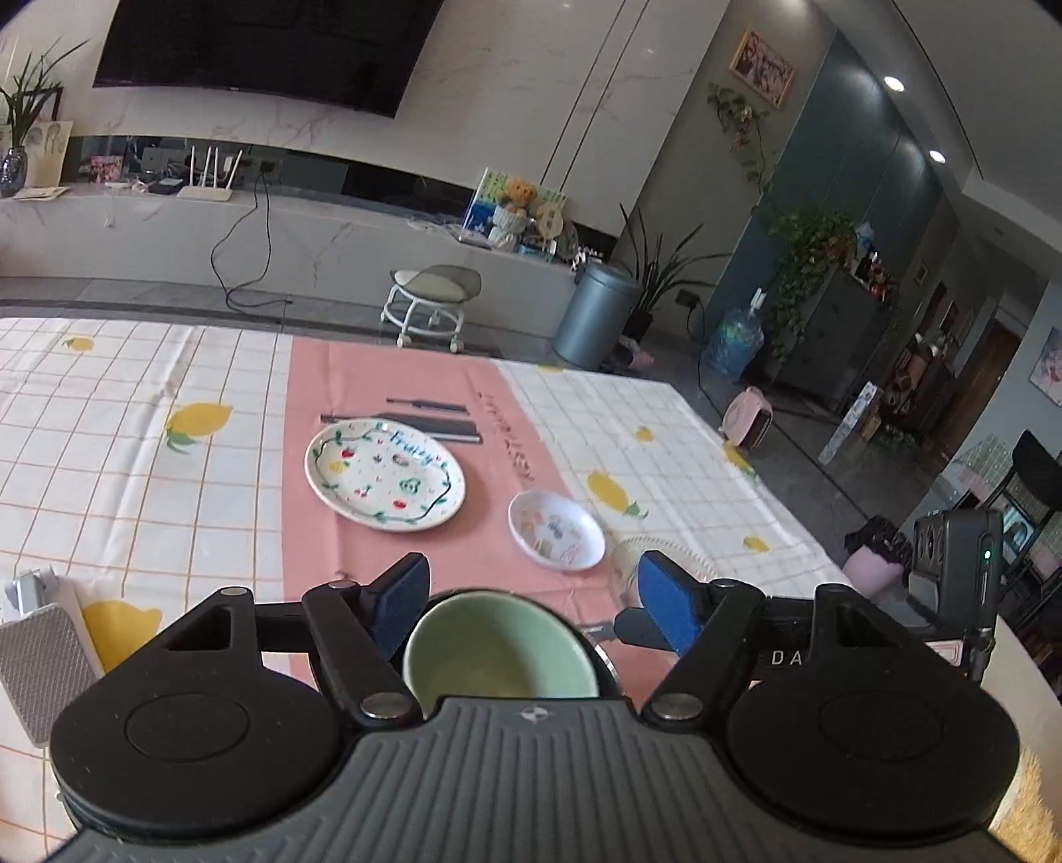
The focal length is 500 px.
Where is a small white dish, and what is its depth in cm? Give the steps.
Position in the image: (555, 532)
Edges: (512, 499), (597, 562)
Apparent size = √((597 − 512)² + (562 − 499)²) = 106 px
Real size ≈ 9.9 cm
Distance from the camera = focal length × real size ÷ apparent size = 500 × 9.9 ÷ 106 = 46.7 cm
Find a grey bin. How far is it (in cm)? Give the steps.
Position in the image: (606, 295)
Edges: (569, 304), (622, 330)
Apparent size = √((622 − 569)² + (330 − 304)²) = 59 px
Real size ≈ 23.5 cm
Distance from the camera = focal length × real size ÷ apparent size = 500 × 23.5 ÷ 59 = 199.2 cm
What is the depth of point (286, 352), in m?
0.54
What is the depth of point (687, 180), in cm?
211.6
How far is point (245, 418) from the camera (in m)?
0.42
